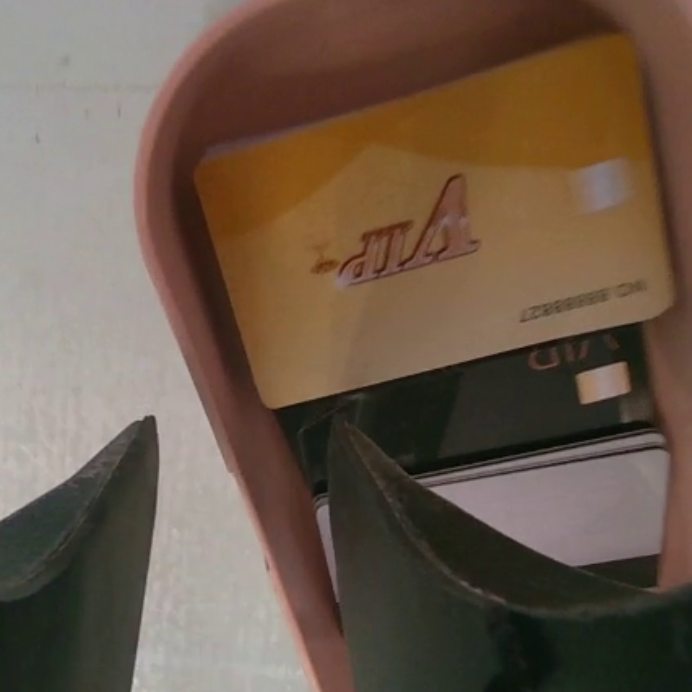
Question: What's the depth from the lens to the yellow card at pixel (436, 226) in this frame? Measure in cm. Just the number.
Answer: 14.3

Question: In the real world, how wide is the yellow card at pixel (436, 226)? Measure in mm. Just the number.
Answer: 55

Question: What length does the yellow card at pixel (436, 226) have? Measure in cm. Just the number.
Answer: 8.8

